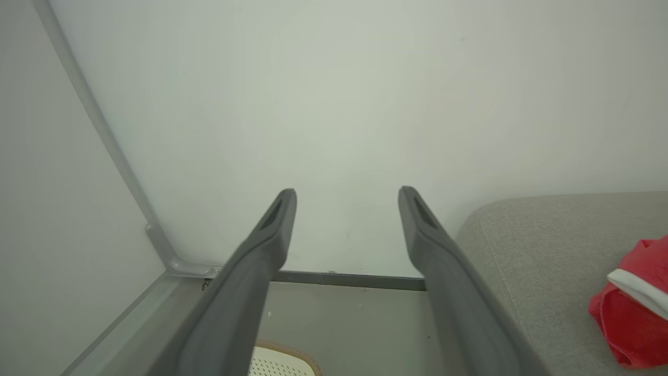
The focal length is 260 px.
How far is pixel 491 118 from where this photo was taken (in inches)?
16.79

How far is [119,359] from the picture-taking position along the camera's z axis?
608 millimetres

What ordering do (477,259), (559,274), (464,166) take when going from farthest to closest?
(464,166)
(477,259)
(559,274)

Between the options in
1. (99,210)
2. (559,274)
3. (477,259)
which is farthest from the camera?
(99,210)

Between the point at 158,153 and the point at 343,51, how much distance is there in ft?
1.704

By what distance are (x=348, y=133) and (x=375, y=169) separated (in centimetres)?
9.2

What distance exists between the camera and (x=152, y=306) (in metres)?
0.729

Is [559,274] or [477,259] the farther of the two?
[477,259]

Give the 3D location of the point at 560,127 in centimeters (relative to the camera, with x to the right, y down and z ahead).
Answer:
(36.5, -9.2, 40.9)

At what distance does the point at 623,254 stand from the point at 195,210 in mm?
823

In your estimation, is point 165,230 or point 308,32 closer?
point 308,32

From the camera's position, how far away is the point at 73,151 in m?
0.566

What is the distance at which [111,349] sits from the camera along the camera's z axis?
61.4 cm

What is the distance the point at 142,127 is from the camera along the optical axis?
0.607 m

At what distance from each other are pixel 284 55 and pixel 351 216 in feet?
1.170

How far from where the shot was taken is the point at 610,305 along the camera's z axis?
20.2 cm

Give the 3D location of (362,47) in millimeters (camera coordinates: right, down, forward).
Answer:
(45, -223, 419)

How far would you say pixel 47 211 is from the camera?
516 millimetres

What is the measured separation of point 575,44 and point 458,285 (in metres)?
0.476

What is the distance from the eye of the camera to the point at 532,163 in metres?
0.446

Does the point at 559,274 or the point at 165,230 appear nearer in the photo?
the point at 559,274

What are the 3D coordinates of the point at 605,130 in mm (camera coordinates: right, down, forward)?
(431, -86, 394)

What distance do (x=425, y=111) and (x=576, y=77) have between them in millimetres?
219
